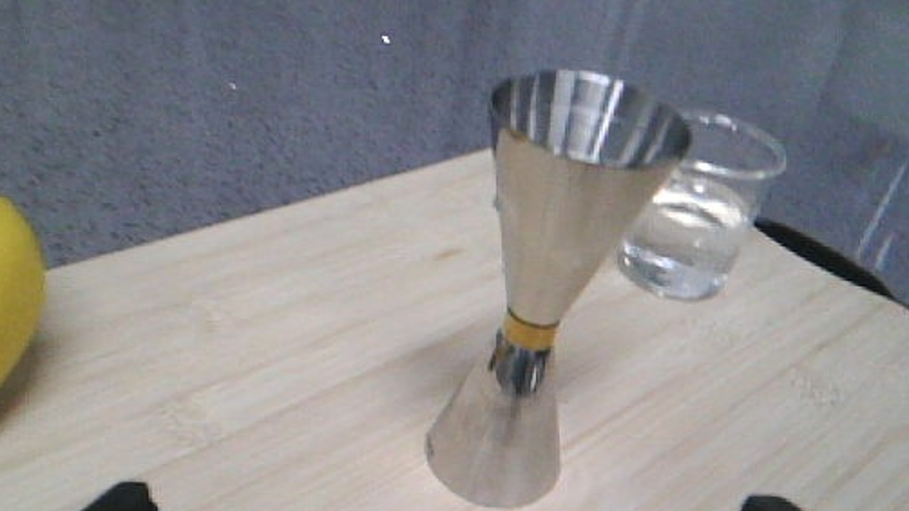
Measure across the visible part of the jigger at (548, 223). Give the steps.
True span ≈ 12.0 cm
Opposite edges: (447, 484), (606, 77)
Span in the image = sqrt((606 - 447)^2 + (484 - 77)^2) = 437 px
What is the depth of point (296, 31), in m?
0.55
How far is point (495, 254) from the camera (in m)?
0.36
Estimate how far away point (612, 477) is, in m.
0.27
